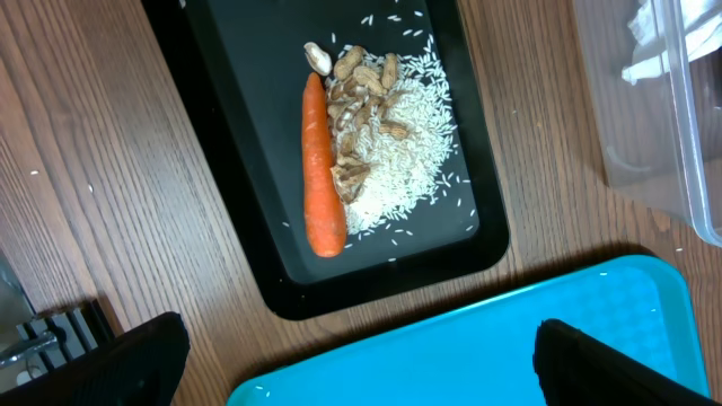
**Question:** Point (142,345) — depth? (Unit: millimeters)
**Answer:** Approximately 77 millimeters

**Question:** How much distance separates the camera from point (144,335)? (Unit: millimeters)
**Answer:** Approximately 78 millimeters

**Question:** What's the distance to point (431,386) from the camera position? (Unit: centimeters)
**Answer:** Approximately 33.6 centimeters

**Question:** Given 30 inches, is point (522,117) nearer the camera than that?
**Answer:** Yes

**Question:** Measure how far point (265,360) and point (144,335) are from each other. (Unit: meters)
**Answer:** Approximately 0.283 meters

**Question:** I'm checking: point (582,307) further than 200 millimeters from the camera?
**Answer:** Yes

